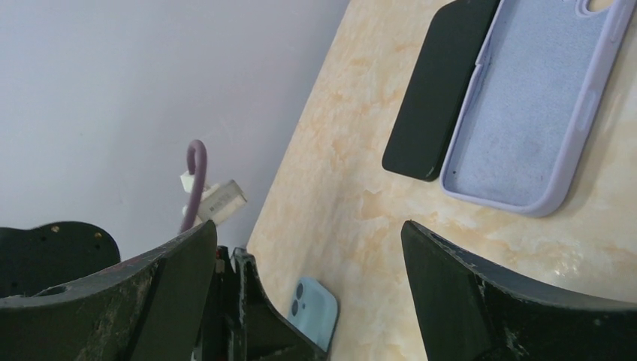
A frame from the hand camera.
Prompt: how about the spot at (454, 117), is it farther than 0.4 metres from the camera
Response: No.

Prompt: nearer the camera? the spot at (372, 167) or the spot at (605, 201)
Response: The spot at (605, 201).

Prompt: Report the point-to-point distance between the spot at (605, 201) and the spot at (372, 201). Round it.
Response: Approx. 0.17 metres.

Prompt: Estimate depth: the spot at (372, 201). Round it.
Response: Approx. 0.30 metres.

